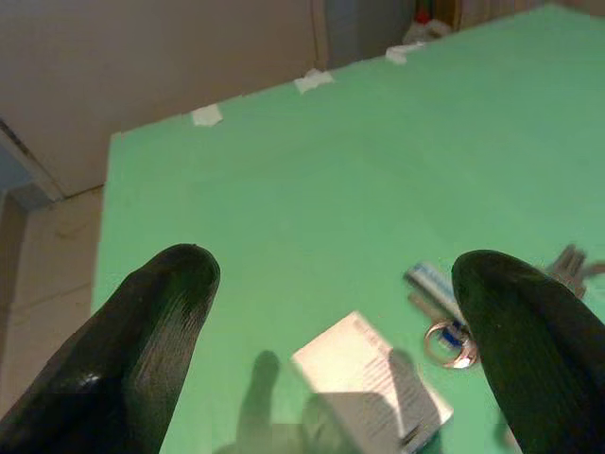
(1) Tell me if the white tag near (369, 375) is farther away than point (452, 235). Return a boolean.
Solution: false
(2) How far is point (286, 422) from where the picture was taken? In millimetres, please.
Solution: 209 mm
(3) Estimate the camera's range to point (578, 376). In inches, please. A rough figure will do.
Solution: 2 in
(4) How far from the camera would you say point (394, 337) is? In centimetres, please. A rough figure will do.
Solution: 23 cm
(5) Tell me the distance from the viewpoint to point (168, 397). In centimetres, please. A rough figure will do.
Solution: 8 cm
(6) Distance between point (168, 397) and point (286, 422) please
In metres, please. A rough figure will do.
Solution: 0.15 m
